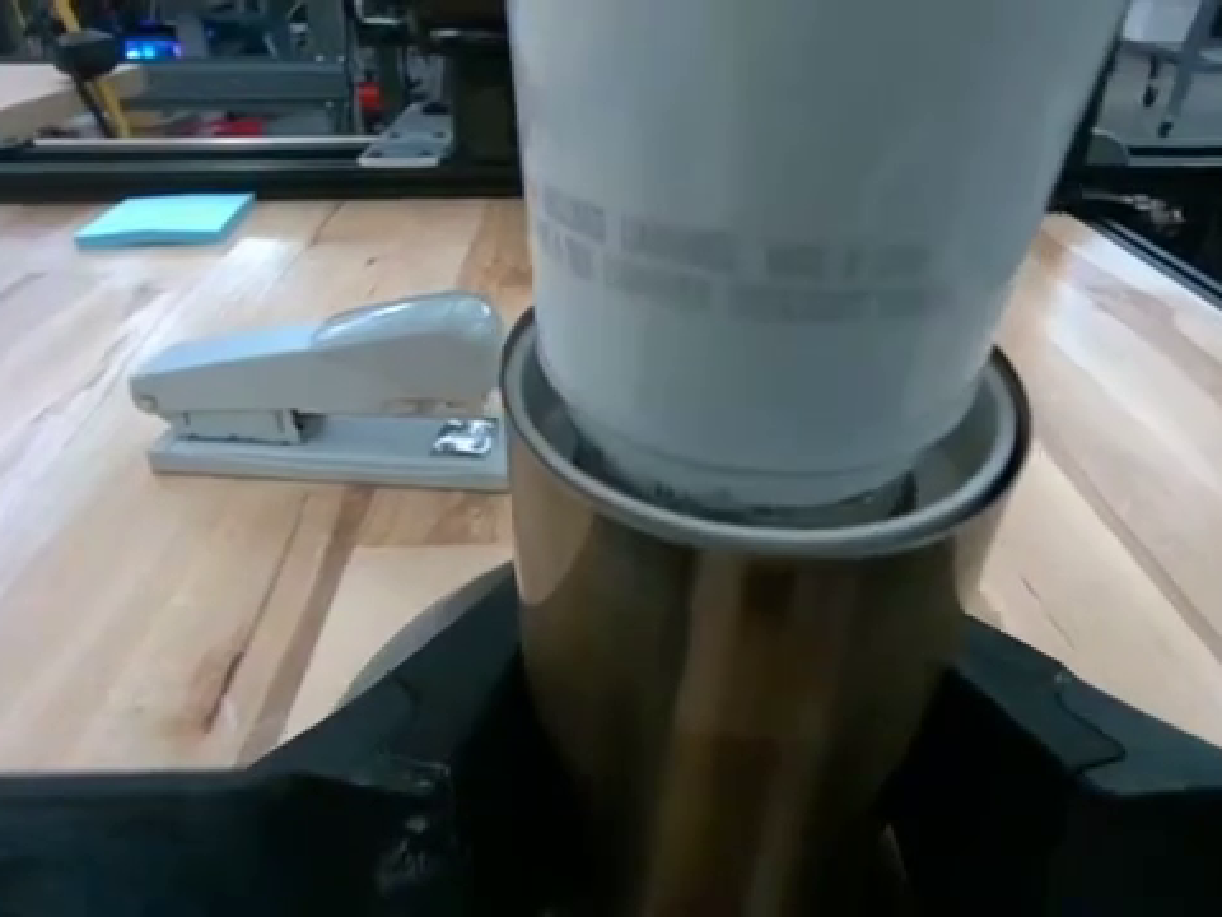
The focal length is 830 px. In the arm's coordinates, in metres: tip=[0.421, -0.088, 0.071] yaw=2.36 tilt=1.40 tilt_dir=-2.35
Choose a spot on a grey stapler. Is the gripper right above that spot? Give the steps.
Grey stapler: pixel (286, 398)
Spot straight below the gripper: (697, 915)
Gap right in the image: about -0.115 m
Gap up in the image: about 0.135 m
Image right, in the arm's axes = (cos(yaw), sin(yaw)) = (cos(2.36), sin(2.36)) = (-0.710, 0.704)
Image up, in the arm's axes = (-sin(yaw), cos(yaw)) = (-0.704, -0.710)
Move = gap right * image right + gap up * image up = -0.115 * (-0.710, 0.704) + 0.135 * (-0.704, -0.710) = (-0.013, -0.177) m
Target = tip + move = (0.421, -0.088) + (-0.013, -0.177) = (0.408, -0.265) m
Length of the move = sqrt((-0.013)^2 + (-0.177)^2) = 0.177 m
Lined up (within 0.02 m)? 0.177 >= 0.02, so no
